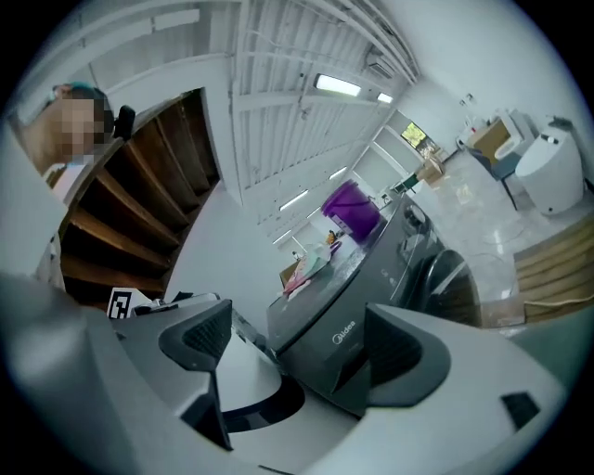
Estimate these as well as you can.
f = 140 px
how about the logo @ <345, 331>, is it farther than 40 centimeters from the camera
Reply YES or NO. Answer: NO
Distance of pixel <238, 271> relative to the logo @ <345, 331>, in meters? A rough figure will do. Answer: 1.57 meters
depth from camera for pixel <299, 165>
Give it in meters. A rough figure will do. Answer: 3.33 meters
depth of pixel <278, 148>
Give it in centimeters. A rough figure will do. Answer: 242 centimeters
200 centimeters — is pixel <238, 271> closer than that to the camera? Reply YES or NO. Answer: YES
